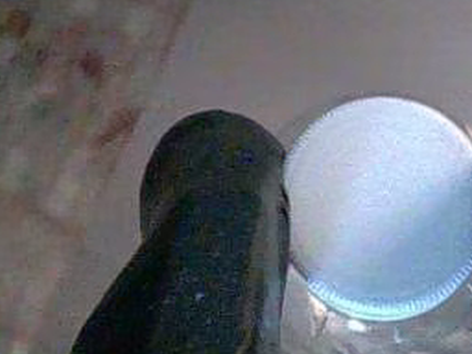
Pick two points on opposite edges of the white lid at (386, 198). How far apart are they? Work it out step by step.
Real span ≈ 2.9 cm
Opposite edges: (377, 98), (398, 317)
Span in pixels = √((398 − 377)² + (317 − 98)²) = 220 px
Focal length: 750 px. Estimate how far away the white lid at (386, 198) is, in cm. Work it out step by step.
Distance = focal length × real span / span in pixels = 750 × 2.9 / 220 = 9.9 cm
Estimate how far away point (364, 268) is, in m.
0.096
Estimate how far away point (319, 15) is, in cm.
64.4
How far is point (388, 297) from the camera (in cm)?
9.5
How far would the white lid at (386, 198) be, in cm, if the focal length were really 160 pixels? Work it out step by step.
Distance = focal length × real span / span in pixels = 160 × 2.9 / 220 = 2.1 cm
